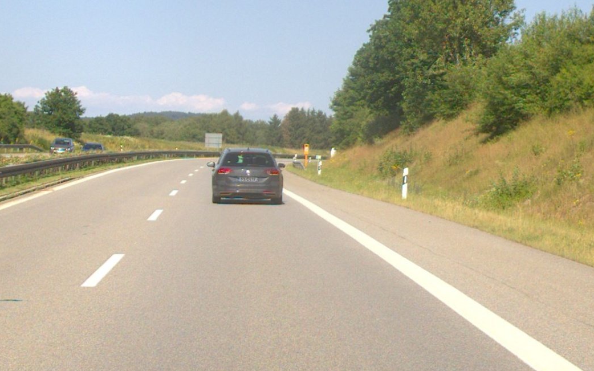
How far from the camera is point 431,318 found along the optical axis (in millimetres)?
16889

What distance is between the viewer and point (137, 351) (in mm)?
14195

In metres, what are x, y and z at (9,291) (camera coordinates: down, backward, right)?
(1.04, -19.40, -2.85)

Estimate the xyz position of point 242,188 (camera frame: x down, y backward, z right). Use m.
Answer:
(0.07, -47.01, -1.31)

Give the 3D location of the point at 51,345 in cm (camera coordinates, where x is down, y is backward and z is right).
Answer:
(118, -1456, -183)

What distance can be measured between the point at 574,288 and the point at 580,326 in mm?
4031

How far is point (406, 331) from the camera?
15711 millimetres

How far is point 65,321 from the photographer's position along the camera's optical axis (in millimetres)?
16439

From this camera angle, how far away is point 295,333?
1550 cm

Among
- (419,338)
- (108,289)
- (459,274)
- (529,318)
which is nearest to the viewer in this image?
(419,338)

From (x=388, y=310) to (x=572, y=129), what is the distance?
2048 inches

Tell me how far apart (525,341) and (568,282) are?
6432 mm

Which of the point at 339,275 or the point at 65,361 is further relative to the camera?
the point at 339,275

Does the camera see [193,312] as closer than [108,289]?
Yes

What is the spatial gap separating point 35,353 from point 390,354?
2559 millimetres

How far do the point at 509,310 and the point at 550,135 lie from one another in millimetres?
57745

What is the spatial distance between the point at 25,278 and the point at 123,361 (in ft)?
26.4

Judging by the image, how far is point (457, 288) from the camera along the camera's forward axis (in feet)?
66.7

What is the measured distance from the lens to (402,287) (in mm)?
20462

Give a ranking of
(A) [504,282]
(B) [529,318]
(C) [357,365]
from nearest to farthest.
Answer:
(C) [357,365] → (B) [529,318] → (A) [504,282]

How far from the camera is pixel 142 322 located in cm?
1639

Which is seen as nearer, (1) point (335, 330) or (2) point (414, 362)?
(2) point (414, 362)

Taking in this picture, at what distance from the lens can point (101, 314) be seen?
1703 cm
